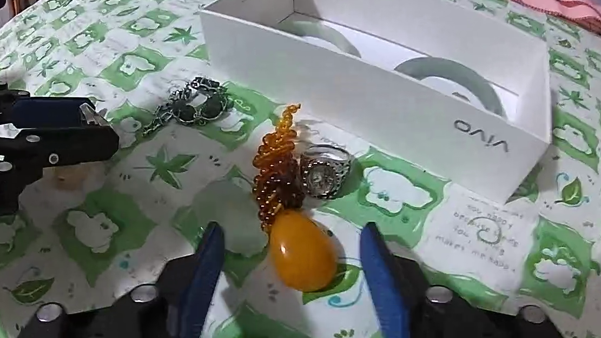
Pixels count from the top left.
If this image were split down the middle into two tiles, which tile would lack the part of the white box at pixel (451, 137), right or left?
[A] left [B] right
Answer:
A
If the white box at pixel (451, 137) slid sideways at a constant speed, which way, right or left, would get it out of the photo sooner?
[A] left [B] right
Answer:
B
